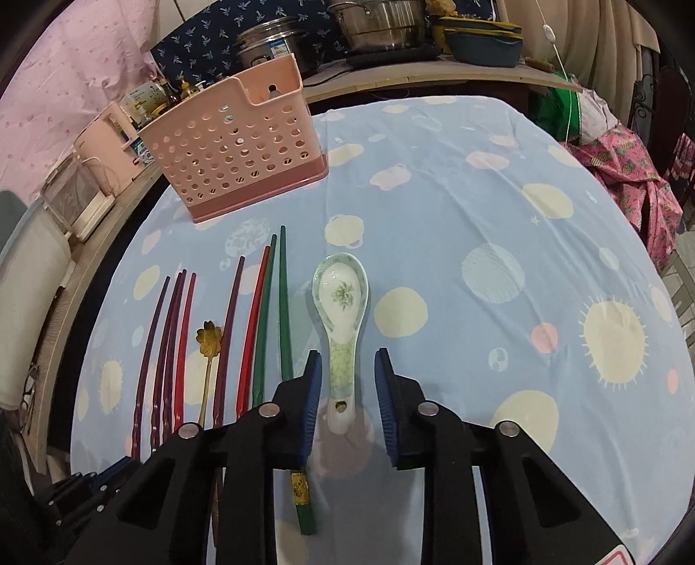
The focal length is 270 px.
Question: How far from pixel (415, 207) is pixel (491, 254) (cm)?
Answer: 7.6 cm.

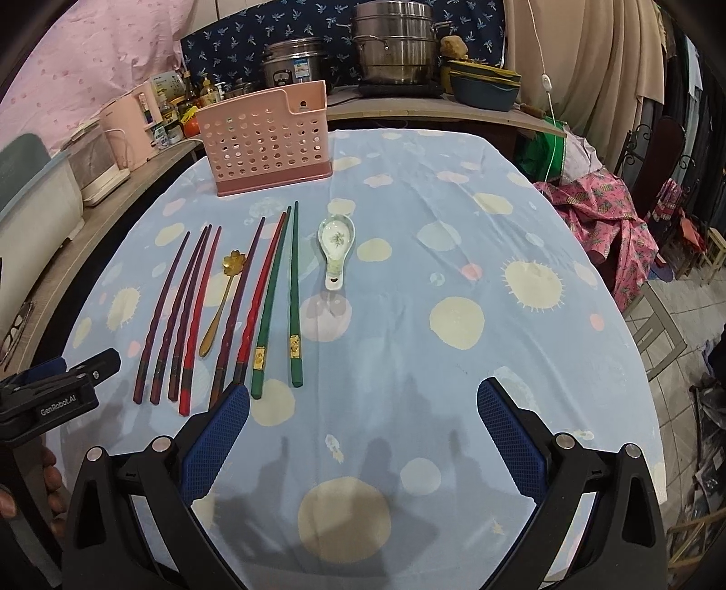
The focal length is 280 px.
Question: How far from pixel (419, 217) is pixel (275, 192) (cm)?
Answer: 20.3 cm.

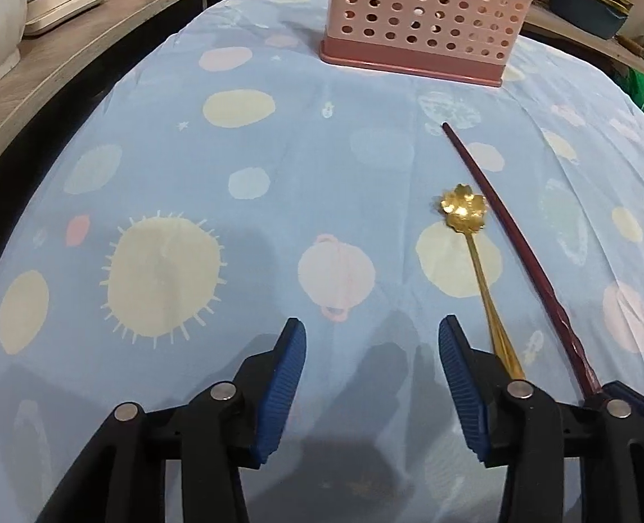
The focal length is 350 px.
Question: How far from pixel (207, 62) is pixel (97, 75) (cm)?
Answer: 13.1 cm.

